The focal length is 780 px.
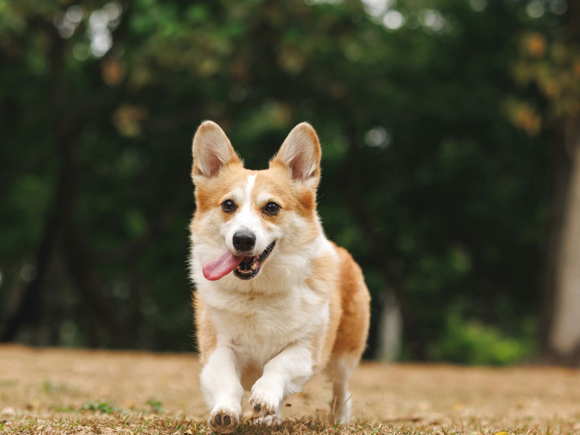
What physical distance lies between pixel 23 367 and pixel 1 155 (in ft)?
41.2

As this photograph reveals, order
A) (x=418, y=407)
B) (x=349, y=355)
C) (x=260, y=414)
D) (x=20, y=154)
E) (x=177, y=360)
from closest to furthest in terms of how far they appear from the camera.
(x=260, y=414) < (x=349, y=355) < (x=418, y=407) < (x=177, y=360) < (x=20, y=154)

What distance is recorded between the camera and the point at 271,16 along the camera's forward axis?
14329mm

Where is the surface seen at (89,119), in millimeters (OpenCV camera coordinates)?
(-4976, -2438, 19390)

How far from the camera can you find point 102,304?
1921 cm

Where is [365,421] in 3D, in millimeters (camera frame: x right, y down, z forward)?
(531, 1432, 5532)

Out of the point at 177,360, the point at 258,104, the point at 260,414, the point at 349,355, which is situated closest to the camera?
the point at 260,414

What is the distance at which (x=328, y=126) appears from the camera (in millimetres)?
20976

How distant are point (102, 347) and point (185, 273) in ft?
21.9

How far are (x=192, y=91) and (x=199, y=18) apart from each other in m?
5.54

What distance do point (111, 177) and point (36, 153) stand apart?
2.32 metres

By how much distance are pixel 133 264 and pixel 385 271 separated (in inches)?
319

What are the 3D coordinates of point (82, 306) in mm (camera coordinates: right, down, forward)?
(-8031, 3451, 30405)

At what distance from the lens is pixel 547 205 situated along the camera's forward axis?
1883 centimetres

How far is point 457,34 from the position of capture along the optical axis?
18.7 metres

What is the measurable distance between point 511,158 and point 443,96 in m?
2.70

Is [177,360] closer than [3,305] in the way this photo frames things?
Yes

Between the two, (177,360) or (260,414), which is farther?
(177,360)

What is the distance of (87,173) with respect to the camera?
23727 mm

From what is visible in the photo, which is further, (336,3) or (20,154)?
(20,154)

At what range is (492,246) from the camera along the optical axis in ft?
72.0

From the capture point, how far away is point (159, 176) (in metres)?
23.1

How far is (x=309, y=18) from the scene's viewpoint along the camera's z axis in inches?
577
